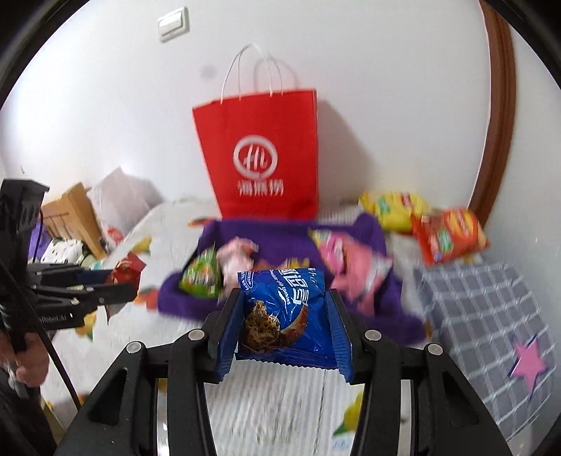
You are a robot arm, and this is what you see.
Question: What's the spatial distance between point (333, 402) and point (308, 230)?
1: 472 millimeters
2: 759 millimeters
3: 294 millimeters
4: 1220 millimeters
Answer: 3

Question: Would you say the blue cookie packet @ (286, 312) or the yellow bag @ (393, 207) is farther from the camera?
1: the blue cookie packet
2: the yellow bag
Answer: 2

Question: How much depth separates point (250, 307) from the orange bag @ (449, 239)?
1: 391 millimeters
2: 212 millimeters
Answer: 2

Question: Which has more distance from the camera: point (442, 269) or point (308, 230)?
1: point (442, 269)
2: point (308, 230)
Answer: 2

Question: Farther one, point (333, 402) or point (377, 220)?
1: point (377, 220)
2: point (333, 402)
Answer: 1

